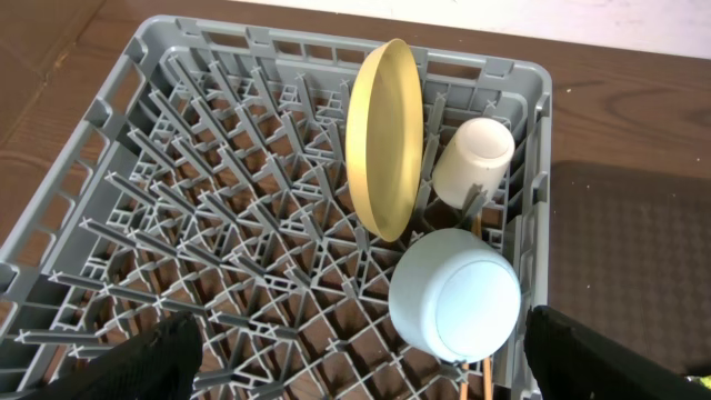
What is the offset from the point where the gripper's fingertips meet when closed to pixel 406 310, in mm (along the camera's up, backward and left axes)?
(-58, -204, -41)

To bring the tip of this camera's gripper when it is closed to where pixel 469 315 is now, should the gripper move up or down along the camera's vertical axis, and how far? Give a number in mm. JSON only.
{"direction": "down", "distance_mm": 59}

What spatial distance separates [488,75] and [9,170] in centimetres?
63.7

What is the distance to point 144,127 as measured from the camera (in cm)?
47.6

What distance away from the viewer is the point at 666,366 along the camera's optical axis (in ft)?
1.17

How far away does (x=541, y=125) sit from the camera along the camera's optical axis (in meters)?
0.36

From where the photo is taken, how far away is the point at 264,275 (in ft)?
1.31

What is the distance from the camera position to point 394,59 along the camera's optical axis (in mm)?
350

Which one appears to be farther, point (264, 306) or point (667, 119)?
point (667, 119)

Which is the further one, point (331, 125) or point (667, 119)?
point (667, 119)

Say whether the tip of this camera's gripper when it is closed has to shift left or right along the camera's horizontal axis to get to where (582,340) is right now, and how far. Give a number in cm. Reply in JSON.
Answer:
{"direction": "right", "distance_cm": 4.7}

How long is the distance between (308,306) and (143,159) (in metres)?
0.29

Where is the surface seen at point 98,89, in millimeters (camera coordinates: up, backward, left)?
(167, -538, 392)

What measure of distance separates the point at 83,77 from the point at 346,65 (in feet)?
1.37

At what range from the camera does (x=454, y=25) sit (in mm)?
549

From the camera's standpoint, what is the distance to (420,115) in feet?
1.34

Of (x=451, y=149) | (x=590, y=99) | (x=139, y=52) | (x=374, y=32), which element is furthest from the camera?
(x=374, y=32)

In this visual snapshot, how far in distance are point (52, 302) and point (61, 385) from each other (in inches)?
17.42

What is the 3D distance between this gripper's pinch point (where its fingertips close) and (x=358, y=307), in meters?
0.30

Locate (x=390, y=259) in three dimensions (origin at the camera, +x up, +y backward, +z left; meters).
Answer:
(-0.066, -0.403, -0.036)

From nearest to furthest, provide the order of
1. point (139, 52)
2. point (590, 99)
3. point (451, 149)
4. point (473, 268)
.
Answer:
point (473, 268) < point (451, 149) < point (139, 52) < point (590, 99)

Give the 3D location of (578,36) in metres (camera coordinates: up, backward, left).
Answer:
(0.239, -0.519, -0.320)

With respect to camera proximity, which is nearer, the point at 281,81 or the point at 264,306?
the point at 264,306

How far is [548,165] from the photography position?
341 millimetres

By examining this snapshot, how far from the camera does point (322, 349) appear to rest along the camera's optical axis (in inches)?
14.67

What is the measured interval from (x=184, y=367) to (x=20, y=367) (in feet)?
1.36

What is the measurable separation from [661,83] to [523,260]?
1.212 feet
